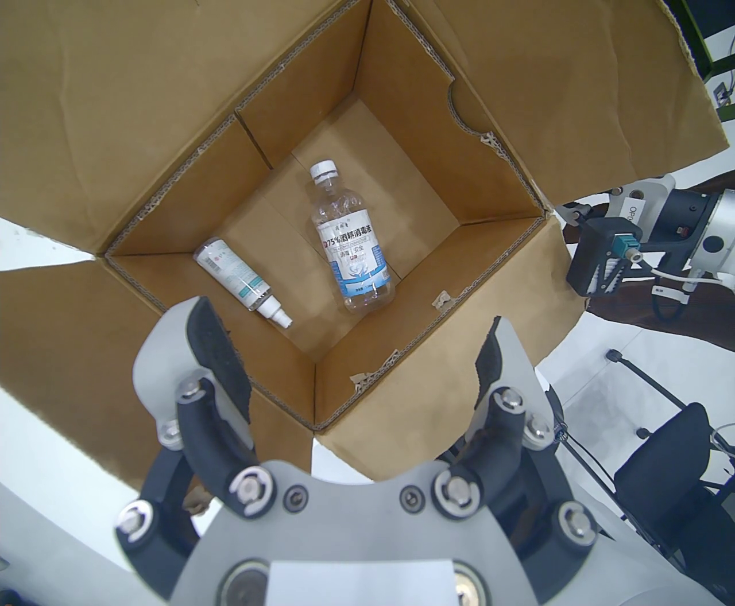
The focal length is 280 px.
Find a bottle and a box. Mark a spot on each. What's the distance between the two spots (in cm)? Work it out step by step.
Bottle: at (340, 217), depth ≈ 30.6 cm
Box: at (162, 127), depth ≈ 17.4 cm
Difference across the image ≈ 11.4 cm
Depth difference = 30.6 − 17.4 = 13.2 cm
Distance = √(difference across the image² + depth difference²) = √(11.4² + 13.2²) = 17.4 cm
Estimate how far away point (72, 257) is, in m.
0.330
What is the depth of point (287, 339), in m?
0.380
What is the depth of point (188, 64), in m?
0.159
